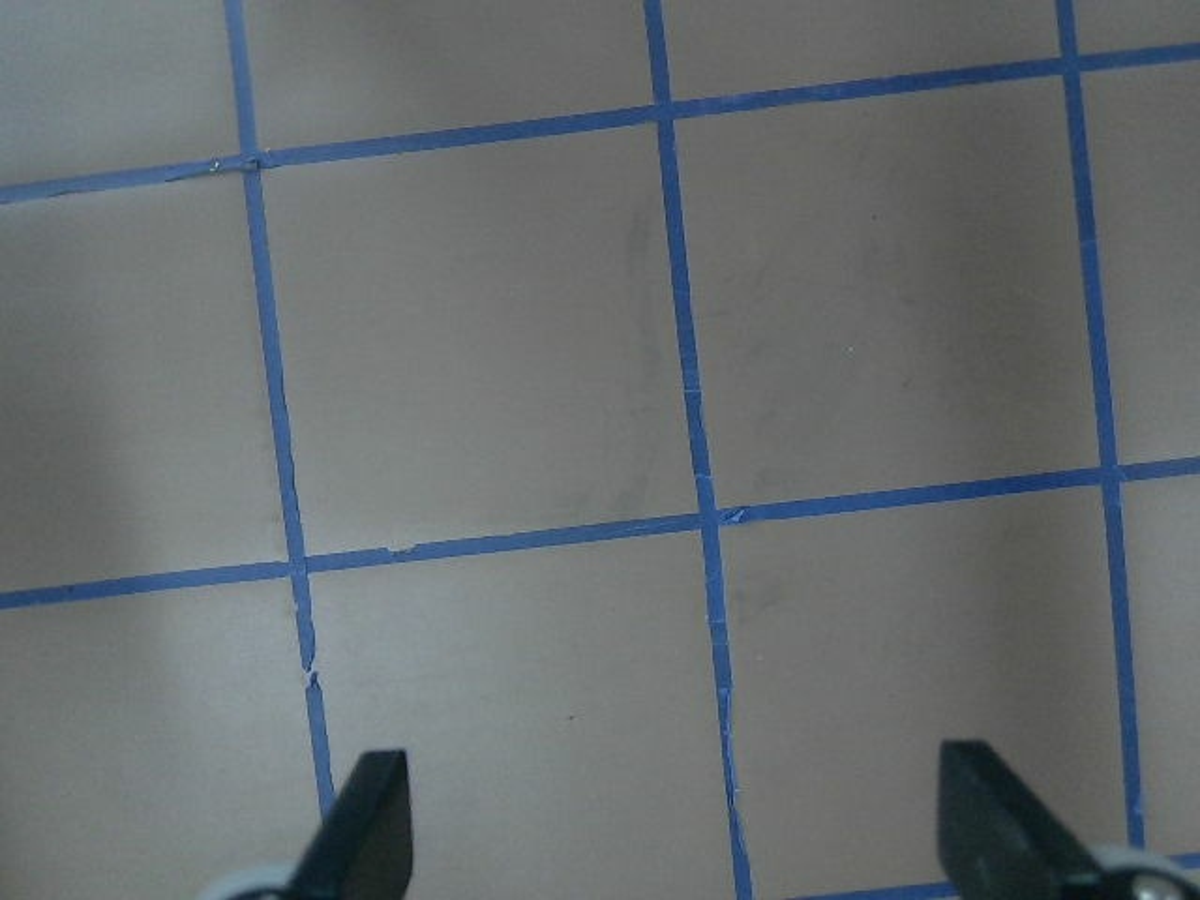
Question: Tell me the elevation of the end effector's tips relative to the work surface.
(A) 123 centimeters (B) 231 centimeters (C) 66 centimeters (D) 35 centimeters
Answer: D

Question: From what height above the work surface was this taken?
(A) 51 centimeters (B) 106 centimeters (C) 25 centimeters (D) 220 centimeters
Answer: A

